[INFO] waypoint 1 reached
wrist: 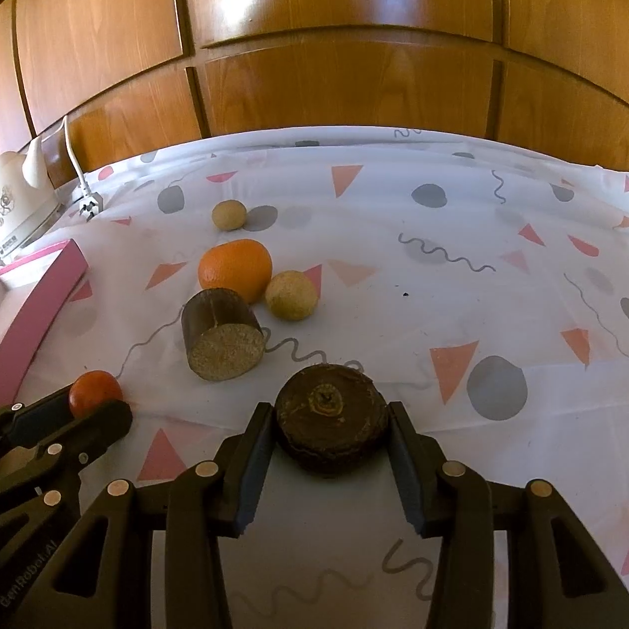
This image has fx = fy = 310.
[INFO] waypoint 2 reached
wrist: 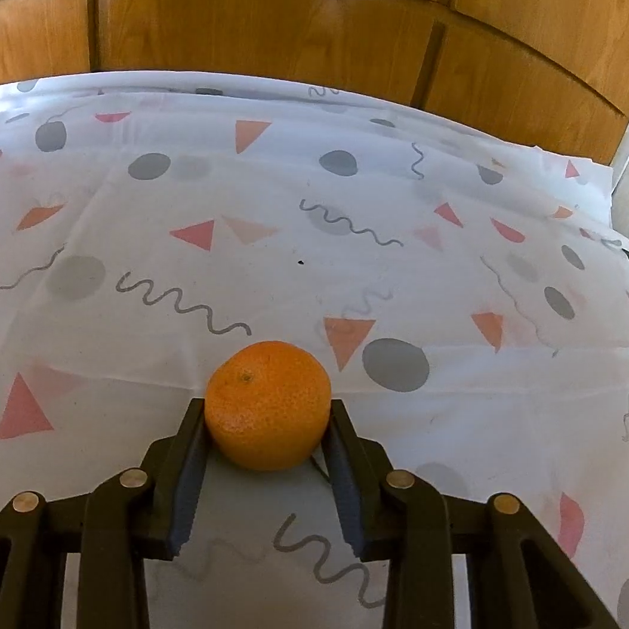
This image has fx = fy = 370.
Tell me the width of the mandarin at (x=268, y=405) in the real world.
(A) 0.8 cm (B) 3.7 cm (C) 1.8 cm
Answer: B
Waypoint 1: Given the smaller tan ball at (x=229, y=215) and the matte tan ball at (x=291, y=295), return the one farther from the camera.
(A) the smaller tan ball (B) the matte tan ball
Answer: A
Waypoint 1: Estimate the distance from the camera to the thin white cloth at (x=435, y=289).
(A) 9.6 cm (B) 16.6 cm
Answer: B
